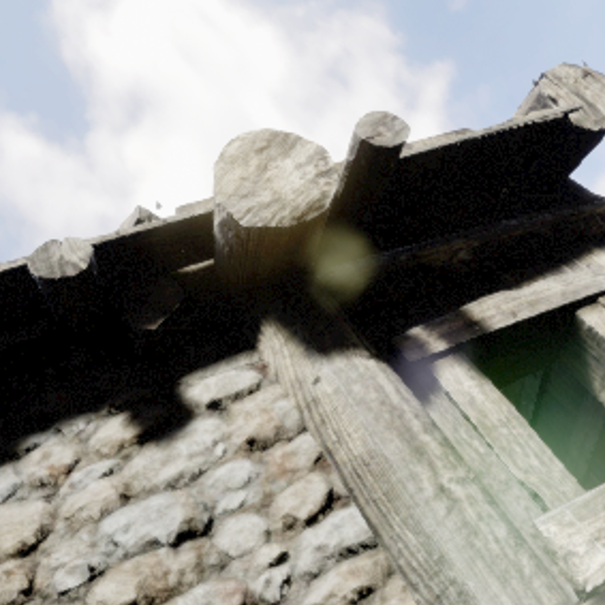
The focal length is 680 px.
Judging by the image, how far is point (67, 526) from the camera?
8.90 feet

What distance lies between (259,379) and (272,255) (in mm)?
578

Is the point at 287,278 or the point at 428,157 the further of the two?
the point at 428,157

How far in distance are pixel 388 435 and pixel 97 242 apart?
5.01 feet

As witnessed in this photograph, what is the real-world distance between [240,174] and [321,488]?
1.40m

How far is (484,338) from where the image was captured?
3.42m

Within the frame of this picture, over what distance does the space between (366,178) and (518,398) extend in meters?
3.07

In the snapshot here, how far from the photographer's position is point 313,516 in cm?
262

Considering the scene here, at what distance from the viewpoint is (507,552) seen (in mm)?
2271

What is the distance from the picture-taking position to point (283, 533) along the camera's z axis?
257cm

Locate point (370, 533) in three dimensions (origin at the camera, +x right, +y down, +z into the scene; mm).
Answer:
(268, 866, 2527)

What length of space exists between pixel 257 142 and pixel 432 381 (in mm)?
1409

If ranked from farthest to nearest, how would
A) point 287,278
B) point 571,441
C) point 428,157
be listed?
point 571,441 > point 428,157 > point 287,278

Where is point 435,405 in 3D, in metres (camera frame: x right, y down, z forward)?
(0.64, 0.49, 3.19)

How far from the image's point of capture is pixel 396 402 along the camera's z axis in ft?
9.30

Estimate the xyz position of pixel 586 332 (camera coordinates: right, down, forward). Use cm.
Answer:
(154, 16, 351)

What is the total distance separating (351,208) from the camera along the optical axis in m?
3.50

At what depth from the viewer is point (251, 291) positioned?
3500mm

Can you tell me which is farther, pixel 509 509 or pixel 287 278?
pixel 287 278

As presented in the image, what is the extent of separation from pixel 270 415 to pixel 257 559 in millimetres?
687

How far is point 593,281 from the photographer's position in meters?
3.65

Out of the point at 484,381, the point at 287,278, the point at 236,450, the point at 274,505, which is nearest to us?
the point at 274,505

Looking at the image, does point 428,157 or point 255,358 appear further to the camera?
point 428,157
